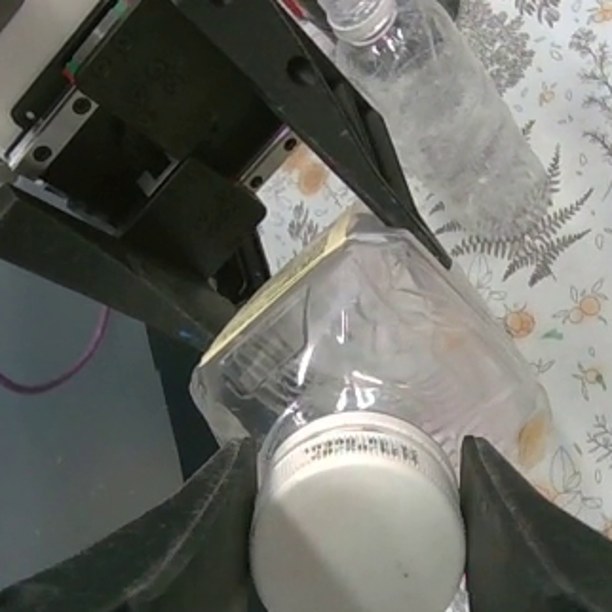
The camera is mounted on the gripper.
Which is it for the bottle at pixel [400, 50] to reach the white cap at pixel [358, 538]: farther from the camera, or closer to it?
Answer:
Closer.
On screen, must the bottle move down or up to reach the white cap at pixel [358, 538]?
Answer:
Down.
Hey, can you tell me whether the bottle is to the left of the gripper?
Answer:
No.
